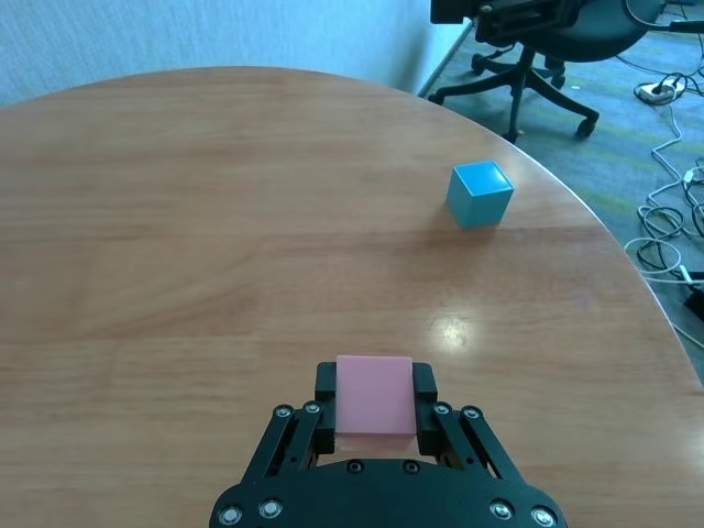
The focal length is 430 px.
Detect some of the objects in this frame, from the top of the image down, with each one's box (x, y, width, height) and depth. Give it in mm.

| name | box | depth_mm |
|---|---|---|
| black office chair | [428, 0, 234, 143] | 1174 |
| power strip | [635, 79, 50, 26] | 1841 |
| blue cube | [447, 161, 67, 68] | 271 |
| black cable | [683, 179, 21, 59] | 1410 |
| black cable | [636, 206, 48, 74] | 1386 |

